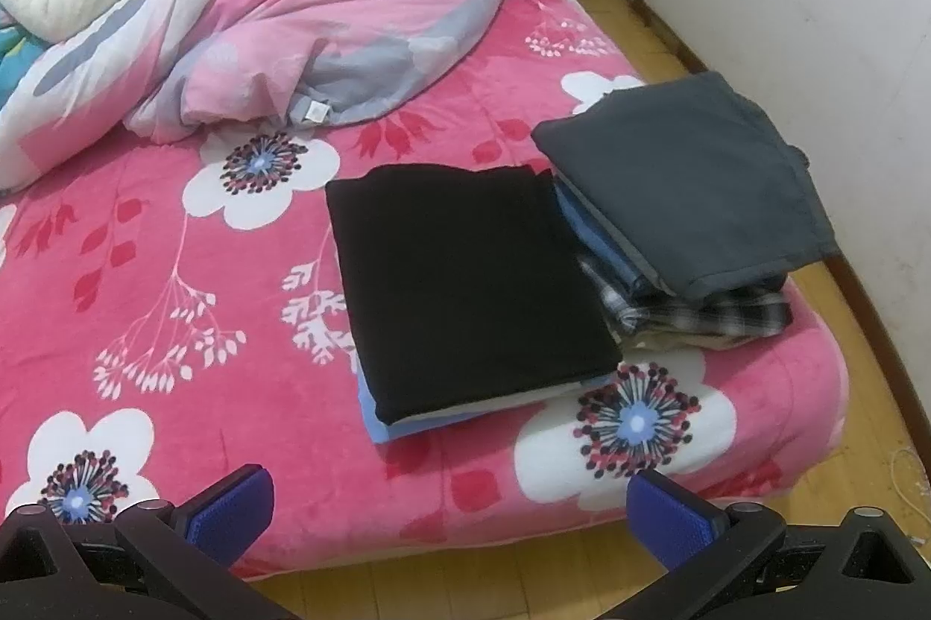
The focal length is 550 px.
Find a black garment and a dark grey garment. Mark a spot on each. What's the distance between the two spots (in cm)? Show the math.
Black garment: pixel (469, 297), depth ≈ 52.7 cm
Dark grey garment: pixel (685, 169), depth ≈ 50.5 cm
Difference across the image ≈ 25.7 cm
Depth difference = 52.7 - 50.5 = 2.2 cm
Distance = √(difference across the image² + depth difference²) = √(25.7² + 2.2²) = 25.8 cm
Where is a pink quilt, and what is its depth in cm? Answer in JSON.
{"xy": [142, 327], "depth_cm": 64.1}
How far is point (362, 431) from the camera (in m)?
0.555
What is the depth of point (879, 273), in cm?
106.0
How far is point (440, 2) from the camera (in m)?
0.867
